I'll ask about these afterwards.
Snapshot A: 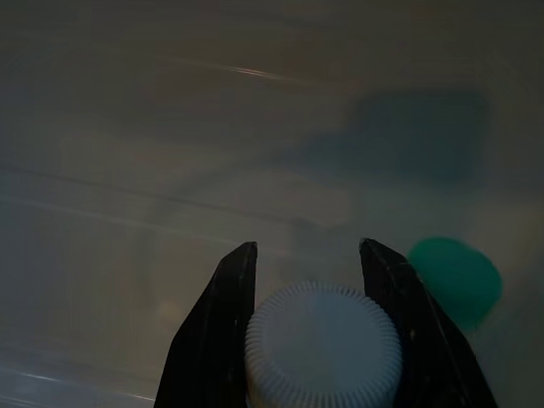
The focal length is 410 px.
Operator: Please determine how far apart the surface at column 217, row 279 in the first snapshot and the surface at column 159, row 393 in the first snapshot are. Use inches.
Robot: That's roughly 1 inch.
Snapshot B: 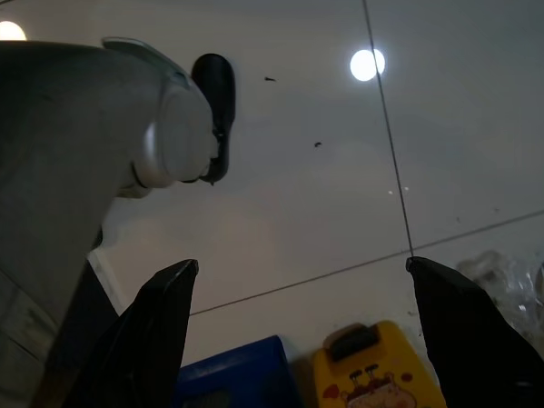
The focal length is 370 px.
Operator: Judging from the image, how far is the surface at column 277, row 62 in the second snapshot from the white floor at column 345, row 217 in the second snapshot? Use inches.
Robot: I get 11 inches.
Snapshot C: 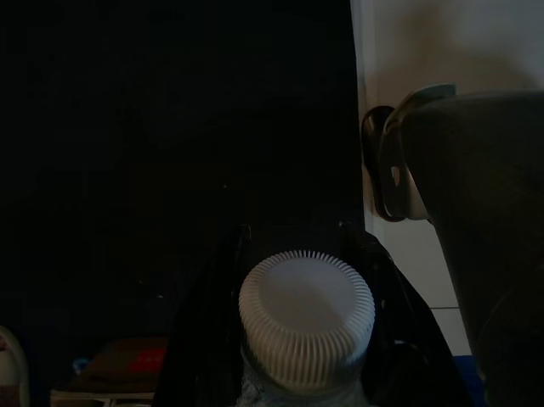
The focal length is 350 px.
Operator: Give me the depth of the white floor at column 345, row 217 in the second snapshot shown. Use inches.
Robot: Around 25 inches.
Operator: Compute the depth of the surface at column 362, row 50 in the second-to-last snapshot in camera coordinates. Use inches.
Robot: About 22 inches from the camera.
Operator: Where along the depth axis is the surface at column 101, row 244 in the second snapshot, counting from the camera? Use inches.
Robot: Somewhere near 25 inches.
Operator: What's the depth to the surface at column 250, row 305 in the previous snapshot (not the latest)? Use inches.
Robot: That's 26 inches.
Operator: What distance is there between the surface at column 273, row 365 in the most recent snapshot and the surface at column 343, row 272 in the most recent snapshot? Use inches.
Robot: 1 inch
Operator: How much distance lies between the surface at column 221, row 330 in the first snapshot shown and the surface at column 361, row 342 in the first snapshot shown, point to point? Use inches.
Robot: Estimated: 1 inch.
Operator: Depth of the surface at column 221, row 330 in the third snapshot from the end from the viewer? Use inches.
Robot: The camera is 3 inches from the surface at column 221, row 330 in the third snapshot from the end.
